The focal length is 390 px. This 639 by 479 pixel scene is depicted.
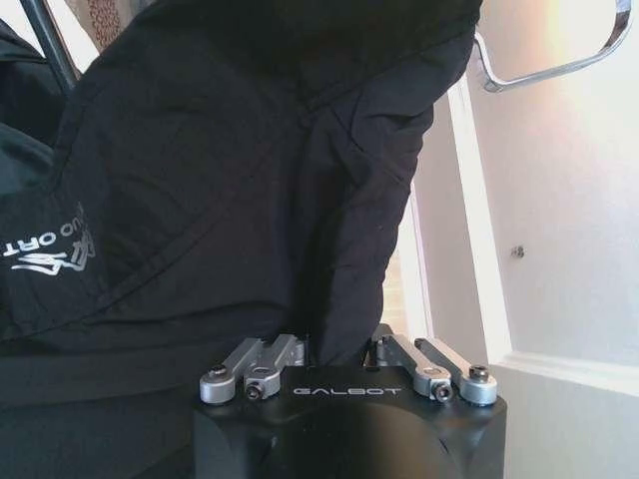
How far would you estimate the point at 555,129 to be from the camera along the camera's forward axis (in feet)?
7.009

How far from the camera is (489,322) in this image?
2.758 meters

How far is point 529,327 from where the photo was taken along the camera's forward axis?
8.097 feet

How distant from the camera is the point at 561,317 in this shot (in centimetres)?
219.1

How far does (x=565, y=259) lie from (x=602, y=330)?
0.404 metres

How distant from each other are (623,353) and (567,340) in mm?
344

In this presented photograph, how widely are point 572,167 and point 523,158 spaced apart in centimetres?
41.3

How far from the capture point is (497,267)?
9.170 ft

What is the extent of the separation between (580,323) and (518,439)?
92.3 centimetres

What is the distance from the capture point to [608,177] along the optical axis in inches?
71.76

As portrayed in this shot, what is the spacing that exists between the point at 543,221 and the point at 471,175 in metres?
0.781

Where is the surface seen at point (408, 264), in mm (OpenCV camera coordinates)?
(923, 223, 3844)

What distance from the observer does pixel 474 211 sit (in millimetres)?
2892

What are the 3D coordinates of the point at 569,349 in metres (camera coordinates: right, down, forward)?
(1.412, 0.597, 2.147)

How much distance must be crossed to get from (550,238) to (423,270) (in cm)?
163.6

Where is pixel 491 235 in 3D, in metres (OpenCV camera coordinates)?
(1.287, -0.053, 2.836)

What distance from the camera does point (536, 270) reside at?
7.793 ft

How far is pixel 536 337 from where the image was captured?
7.903 ft

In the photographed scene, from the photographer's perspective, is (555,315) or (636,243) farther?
(555,315)
